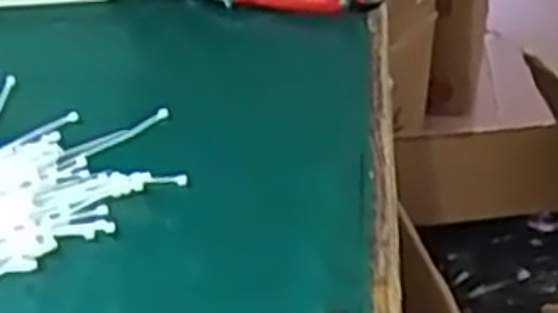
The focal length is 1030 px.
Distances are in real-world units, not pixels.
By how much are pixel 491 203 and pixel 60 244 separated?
1007 millimetres

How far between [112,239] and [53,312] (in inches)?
2.13

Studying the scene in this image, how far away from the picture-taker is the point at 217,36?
69.6cm

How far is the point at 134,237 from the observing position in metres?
0.492

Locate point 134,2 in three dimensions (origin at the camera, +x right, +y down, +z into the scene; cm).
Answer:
(-9.9, -10.6, 71.5)

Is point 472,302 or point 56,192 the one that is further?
point 472,302

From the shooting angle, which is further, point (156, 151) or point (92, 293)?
point (156, 151)

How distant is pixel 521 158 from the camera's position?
56.95 inches

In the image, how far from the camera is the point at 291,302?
0.450 metres

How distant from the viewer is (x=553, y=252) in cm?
146.4

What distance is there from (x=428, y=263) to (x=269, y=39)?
0.576 metres

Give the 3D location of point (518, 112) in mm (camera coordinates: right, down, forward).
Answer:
(507, -93, 2158)

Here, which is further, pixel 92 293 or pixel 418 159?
pixel 418 159

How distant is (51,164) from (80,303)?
0.104 metres

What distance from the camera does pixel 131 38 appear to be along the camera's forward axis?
2.279ft

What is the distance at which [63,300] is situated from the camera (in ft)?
1.485

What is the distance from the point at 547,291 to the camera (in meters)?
1.431

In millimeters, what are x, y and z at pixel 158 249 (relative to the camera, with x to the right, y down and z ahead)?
(-55, 42, 477)

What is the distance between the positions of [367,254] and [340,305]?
1.70 inches

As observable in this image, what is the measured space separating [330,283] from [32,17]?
0.341 m

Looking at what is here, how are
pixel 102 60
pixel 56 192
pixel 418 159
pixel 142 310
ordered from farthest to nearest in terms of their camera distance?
1. pixel 418 159
2. pixel 102 60
3. pixel 56 192
4. pixel 142 310

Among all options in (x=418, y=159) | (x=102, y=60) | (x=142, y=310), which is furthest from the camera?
(x=418, y=159)

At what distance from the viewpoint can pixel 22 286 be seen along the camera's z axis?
1.507ft
